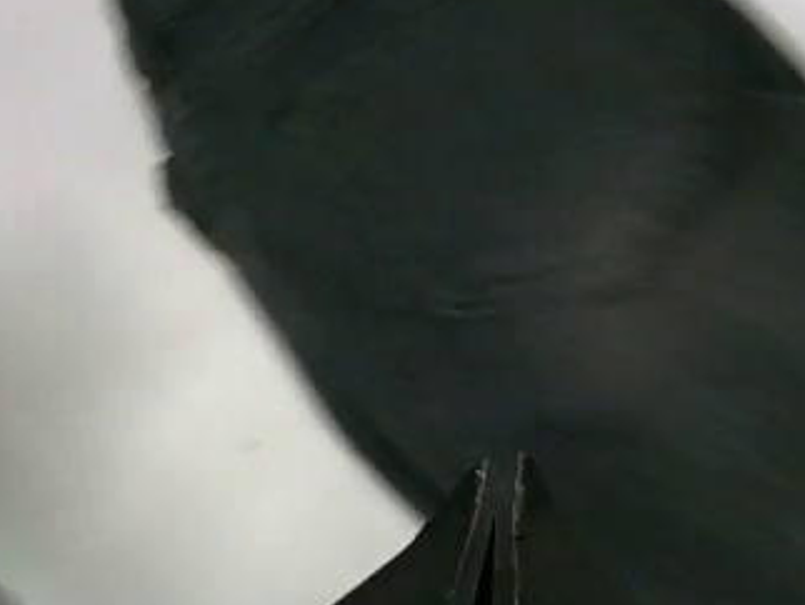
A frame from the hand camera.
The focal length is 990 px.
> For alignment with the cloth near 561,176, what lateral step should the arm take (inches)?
0.5 right
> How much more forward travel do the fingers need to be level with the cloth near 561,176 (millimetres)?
181
